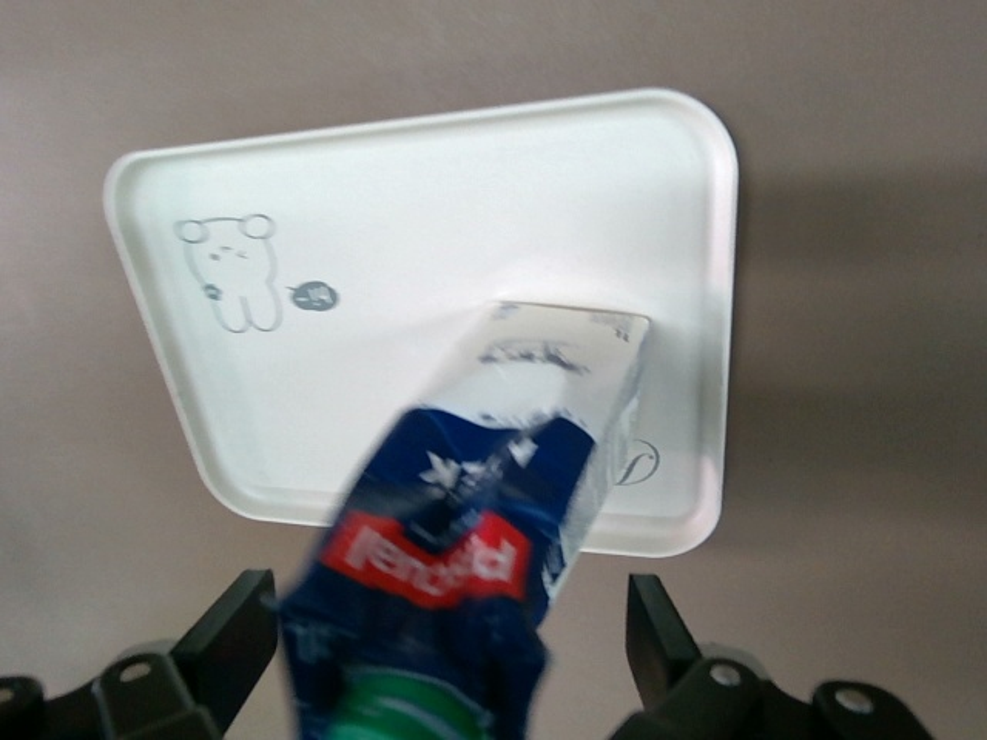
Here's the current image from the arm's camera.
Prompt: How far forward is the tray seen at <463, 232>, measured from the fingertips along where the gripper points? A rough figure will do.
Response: about 12 cm

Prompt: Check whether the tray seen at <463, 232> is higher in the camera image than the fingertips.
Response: yes

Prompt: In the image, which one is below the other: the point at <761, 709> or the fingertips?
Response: the point at <761, 709>

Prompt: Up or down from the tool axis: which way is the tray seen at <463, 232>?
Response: up

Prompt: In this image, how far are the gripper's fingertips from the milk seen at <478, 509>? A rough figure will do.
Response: about 4 cm

